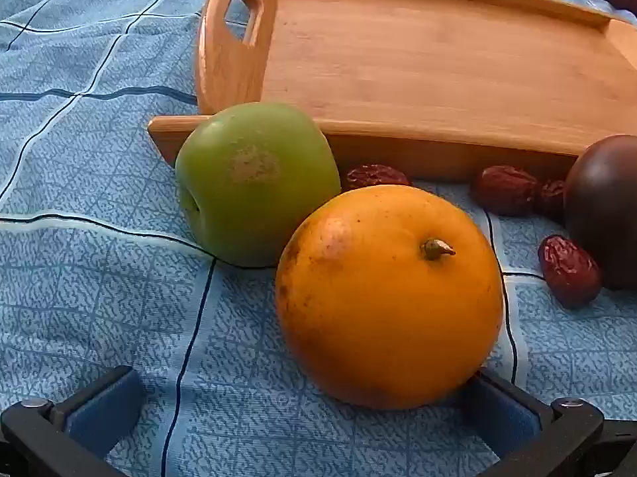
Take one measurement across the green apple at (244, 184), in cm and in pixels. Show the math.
Physical span ≈ 5.8 cm
Opposite edges: (196, 238), (308, 115)
Span in the image = √((308 - 196)² + (238 - 115)²) = 166 px
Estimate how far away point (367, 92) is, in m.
0.26
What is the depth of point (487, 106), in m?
0.26
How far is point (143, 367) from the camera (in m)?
0.15
